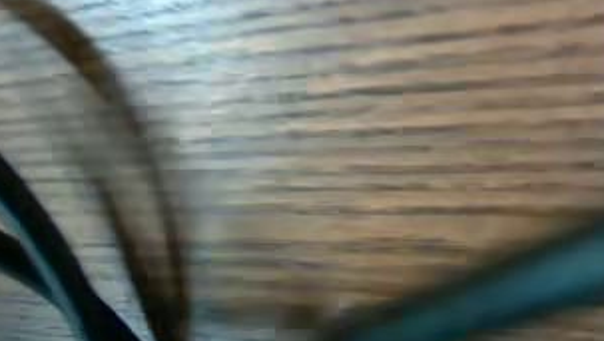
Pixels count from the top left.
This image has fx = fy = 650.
Relative to the camera, pixel 503,218 sits at a depth of 8.6 cm.
The distance between the lens and pixel 541,332 is 8.9 cm.
The estimated depth of pixel 511,216 from the camera is 8.5 cm.
A string stretched from pixel 329,230 to pixel 501,258 would measure 2.3 cm.
The depth of pixel 329,230 is 9.4 cm.
The estimated depth of pixel 501,258 from the camera is 8.7 cm.
Looking through the camera, pixel 581,188 is about 8.2 cm away.
The camera sees pixel 118,196 at a depth of 10.4 cm.
